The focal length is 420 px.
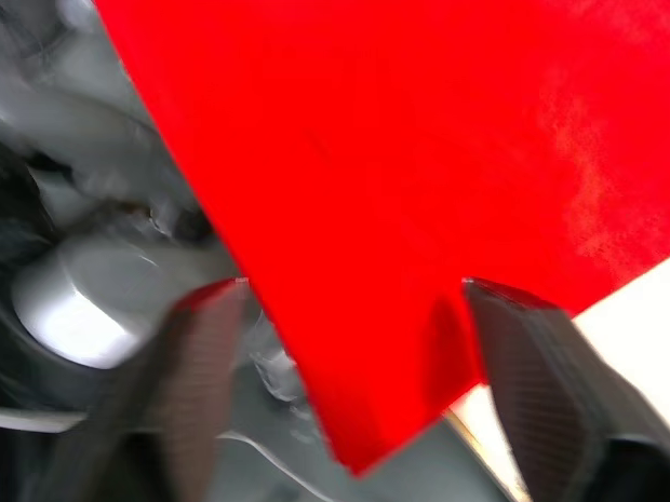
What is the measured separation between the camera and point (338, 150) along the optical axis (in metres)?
0.108

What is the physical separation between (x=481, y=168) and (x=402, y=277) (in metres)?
0.037

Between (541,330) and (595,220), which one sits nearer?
(541,330)

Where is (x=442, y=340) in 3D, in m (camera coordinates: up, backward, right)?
(-0.022, -0.106, 0.027)

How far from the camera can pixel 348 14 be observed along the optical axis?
113 millimetres

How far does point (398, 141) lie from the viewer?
11.0 centimetres

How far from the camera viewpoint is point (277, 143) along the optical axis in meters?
0.107

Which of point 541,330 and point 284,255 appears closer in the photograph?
point 541,330

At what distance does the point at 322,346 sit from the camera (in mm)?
102

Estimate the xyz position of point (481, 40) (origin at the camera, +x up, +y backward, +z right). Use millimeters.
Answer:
(59, -117, 41)

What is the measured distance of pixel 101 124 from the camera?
0.509 feet

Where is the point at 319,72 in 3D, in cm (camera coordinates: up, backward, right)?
(4.7, -11.0, -0.4)

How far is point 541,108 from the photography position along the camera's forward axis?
11.8cm

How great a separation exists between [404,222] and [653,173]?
0.079 m

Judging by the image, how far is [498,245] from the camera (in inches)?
4.50

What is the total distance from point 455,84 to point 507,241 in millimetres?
45

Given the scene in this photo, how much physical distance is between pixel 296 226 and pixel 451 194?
42mm

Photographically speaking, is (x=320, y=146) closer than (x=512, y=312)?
No

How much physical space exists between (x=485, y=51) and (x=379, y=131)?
0.039 metres

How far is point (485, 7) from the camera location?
0.119 metres
